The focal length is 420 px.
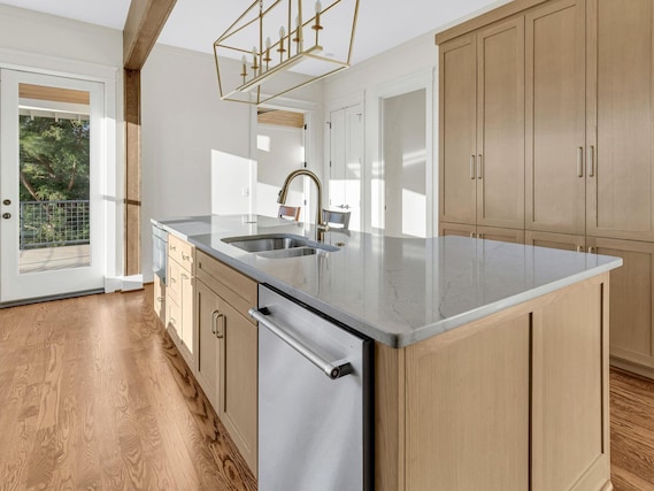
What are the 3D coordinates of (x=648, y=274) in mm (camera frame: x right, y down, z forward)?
(1812, 162, 2326)

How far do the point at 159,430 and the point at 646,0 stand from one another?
10.9 feet

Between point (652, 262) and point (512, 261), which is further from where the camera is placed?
point (652, 262)

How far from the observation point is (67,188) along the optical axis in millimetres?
4316

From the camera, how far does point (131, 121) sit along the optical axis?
453 centimetres

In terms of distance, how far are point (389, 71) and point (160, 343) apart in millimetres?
3908

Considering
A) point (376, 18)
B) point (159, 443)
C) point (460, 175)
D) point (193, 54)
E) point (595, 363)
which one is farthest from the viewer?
point (193, 54)

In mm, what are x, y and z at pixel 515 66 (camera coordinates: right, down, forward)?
(1310, -1246, 2880)

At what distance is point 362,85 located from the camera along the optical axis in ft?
17.7

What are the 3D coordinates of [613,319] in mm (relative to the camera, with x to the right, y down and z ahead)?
(1734, 445, 2505)

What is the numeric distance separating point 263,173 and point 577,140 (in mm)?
5369

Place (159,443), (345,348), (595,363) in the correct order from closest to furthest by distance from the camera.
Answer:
(345,348) → (595,363) → (159,443)

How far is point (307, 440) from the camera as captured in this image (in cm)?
106

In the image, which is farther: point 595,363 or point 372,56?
point 372,56

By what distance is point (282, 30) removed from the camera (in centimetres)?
225

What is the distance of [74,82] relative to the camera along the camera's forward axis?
4.28m

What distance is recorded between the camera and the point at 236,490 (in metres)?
1.54

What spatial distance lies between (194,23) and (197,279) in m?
3.32

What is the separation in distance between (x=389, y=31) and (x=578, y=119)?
251 centimetres

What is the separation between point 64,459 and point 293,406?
122 cm

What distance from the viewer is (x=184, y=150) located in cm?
504

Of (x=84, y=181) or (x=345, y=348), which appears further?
(x=84, y=181)

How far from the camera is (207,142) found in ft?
17.0
